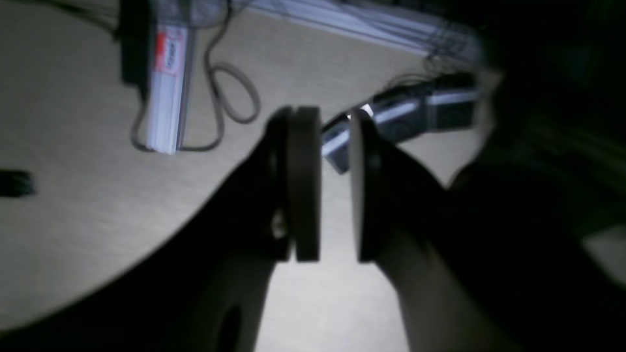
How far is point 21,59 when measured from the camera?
0.292 meters

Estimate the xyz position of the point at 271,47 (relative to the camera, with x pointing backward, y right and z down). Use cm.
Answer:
(-27.7, -3.2, -10.0)

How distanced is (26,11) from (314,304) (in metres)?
0.338

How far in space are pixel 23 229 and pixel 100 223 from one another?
74mm

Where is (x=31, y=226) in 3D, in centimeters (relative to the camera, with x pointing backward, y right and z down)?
(-35.1, -26.3, 4.7)

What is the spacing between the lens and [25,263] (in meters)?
0.367

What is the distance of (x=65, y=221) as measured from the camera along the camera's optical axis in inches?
13.68

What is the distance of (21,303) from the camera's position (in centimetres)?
38.5

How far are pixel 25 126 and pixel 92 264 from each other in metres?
0.141

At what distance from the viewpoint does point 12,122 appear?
31.3 centimetres

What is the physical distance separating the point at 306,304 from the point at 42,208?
260mm

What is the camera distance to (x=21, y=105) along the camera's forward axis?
0.307 metres

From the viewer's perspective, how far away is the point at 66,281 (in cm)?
37.3

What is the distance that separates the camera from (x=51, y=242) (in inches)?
14.02

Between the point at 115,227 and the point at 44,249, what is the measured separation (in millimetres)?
78

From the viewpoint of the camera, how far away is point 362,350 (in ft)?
1.203

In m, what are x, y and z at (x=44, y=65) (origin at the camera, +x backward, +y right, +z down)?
(-0.294, -0.215, -0.089)
